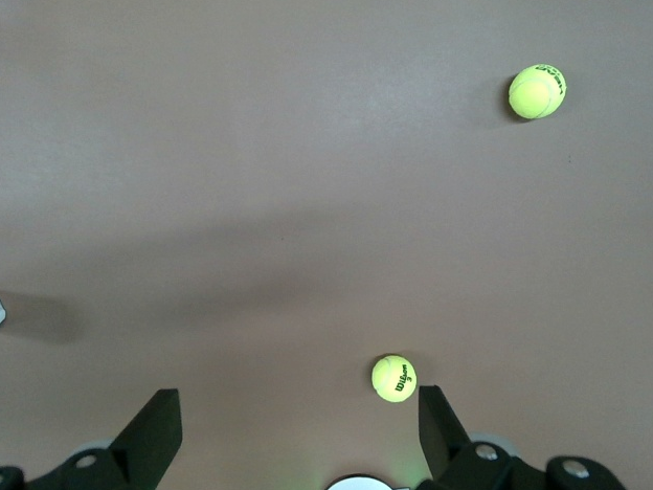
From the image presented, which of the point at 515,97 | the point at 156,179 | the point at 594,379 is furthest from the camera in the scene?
the point at 594,379

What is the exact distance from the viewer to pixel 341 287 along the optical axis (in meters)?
0.634

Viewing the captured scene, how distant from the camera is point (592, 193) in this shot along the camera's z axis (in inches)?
23.35

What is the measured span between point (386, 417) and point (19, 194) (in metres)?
0.681

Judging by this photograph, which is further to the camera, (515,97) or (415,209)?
(415,209)

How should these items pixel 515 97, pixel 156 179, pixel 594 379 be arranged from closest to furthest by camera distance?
pixel 515 97 < pixel 156 179 < pixel 594 379

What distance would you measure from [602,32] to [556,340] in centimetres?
45.4

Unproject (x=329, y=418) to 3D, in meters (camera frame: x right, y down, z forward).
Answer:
(0.004, 0.295, 0.688)

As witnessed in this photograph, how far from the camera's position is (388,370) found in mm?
617

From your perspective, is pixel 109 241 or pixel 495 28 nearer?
pixel 495 28

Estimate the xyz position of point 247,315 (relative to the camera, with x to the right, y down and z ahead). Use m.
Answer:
(-0.126, 0.113, 0.647)

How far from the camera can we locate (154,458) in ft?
0.414

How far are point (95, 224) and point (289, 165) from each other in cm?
31.2

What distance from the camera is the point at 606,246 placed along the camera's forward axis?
611 mm

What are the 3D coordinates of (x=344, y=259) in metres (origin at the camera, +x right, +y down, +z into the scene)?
(0.028, 0.022, 0.623)

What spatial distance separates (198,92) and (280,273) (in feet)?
0.948

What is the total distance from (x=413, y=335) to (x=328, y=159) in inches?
12.16

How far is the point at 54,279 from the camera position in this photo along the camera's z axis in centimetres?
63.7

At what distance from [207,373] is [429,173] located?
1.570 feet

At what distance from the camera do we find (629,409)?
674mm

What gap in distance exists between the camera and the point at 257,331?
65.3cm

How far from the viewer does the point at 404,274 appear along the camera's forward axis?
24.69 inches

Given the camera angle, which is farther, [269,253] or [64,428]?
[64,428]
